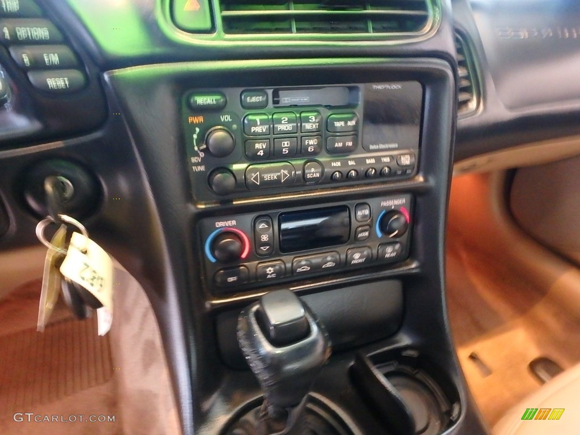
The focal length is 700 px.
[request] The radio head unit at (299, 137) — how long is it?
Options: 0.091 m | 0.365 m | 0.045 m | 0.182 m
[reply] 0.182 m
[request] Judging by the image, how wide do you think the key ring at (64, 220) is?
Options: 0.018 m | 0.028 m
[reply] 0.028 m
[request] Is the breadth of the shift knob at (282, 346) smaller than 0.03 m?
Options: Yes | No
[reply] No
